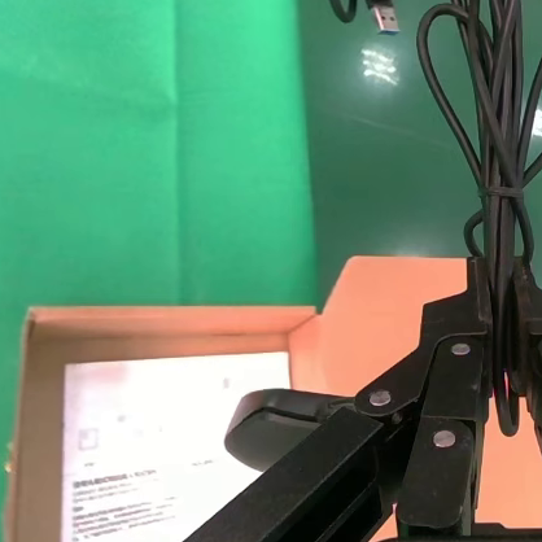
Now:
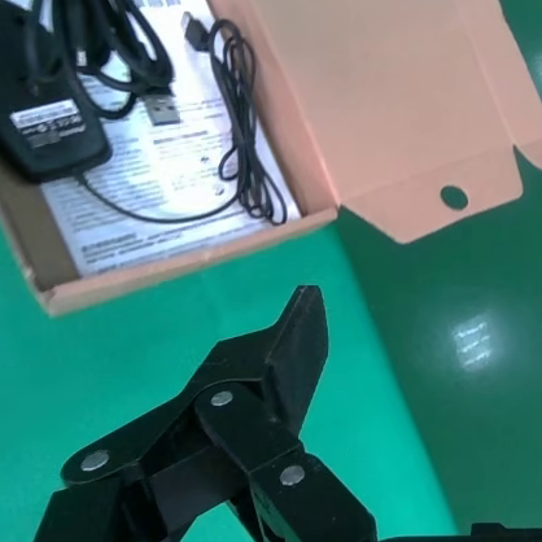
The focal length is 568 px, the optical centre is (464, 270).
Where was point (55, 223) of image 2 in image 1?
out of view
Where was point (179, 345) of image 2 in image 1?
out of view
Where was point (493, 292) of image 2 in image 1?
out of view
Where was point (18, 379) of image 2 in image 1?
out of view
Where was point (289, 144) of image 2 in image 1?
out of view
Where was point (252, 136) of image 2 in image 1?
hidden
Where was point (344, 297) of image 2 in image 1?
out of view
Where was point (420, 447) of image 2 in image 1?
out of view
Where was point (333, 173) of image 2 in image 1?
out of view
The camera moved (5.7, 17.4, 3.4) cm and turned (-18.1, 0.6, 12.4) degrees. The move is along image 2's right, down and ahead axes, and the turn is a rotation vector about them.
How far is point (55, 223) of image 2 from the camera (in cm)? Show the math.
Match in image 1: out of view, so can't triangulate
Depth by eye: about 33.4 cm
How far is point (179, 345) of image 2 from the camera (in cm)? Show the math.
Match in image 1: out of view, so can't triangulate
Depth by eye: about 36.6 cm
